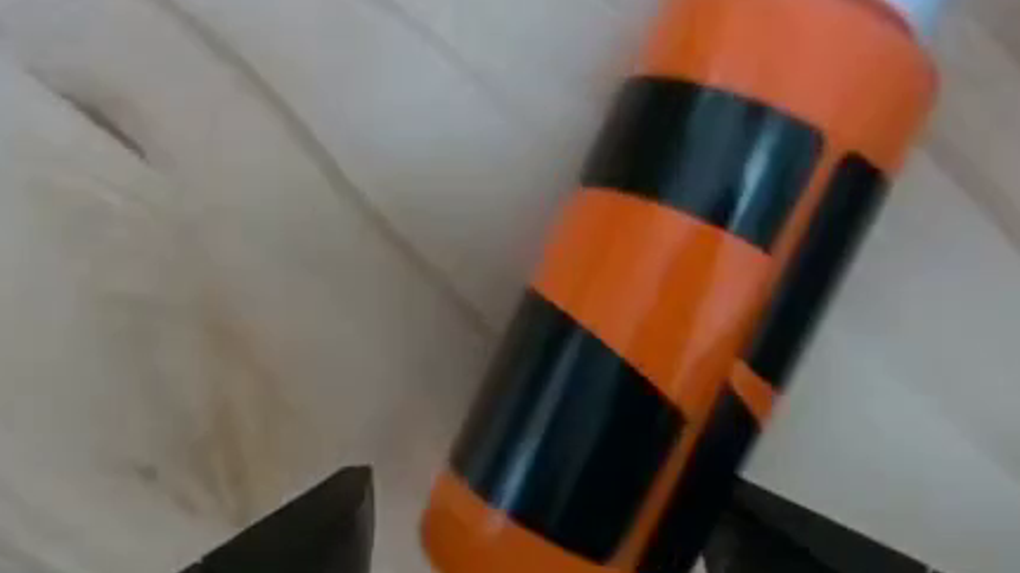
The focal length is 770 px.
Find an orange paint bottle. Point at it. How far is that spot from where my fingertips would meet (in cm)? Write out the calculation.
Where the fingertips would meet: at (547, 504), depth ≈ 10.9 cm
Orange paint bottle: at (656, 318), depth ≈ 7.8 cm
Ahead = object depth − fingertip depth = 7.8 − 10.9 = -3.1 cm
Right of the fingertips ≈ 0.8 cm
Down from the fingertips ≈ -2.4 cm
Total distance = √(ahead² + right² + down²) = √((-3.1)² + 0.8² + (-2.4)²) = 4.0 cm
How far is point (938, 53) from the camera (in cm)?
11.0
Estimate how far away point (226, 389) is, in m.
0.114
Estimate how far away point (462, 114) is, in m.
0.108
